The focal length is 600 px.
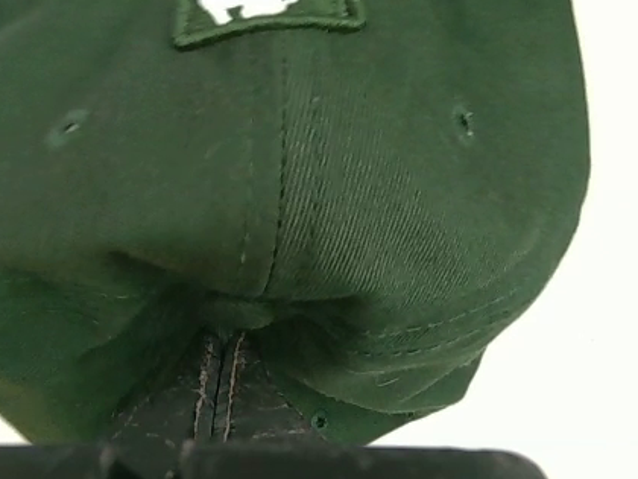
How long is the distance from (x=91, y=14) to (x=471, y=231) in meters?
0.079

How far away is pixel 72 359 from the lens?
0.113 metres

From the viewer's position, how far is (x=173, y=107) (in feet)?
0.316

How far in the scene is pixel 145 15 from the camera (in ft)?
0.350

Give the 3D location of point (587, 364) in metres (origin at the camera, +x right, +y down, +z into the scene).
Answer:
(0.215, 0.101, 0.499)

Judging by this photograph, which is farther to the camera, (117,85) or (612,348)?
(612,348)

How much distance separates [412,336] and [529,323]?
1.292 feet

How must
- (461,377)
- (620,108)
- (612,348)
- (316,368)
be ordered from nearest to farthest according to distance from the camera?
(316,368)
(461,377)
(612,348)
(620,108)

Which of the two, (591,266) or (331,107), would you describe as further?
(591,266)

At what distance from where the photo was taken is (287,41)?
101mm

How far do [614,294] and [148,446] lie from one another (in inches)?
20.47

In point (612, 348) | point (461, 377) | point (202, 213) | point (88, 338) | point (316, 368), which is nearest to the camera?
point (202, 213)

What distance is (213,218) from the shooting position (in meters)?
0.090

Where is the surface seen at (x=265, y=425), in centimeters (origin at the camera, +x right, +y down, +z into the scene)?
(-0.8, 2.7, 8.6)

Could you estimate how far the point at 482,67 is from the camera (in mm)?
123

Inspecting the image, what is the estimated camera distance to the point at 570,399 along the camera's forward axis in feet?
1.599

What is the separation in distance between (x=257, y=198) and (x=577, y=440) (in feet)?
1.570

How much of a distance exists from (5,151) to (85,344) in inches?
1.53

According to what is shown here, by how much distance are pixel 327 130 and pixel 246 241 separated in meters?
0.022

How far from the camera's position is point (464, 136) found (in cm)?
11.4

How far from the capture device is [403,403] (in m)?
0.146

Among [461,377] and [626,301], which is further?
[626,301]

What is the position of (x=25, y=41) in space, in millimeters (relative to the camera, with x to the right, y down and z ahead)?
(-54, -37, 107)
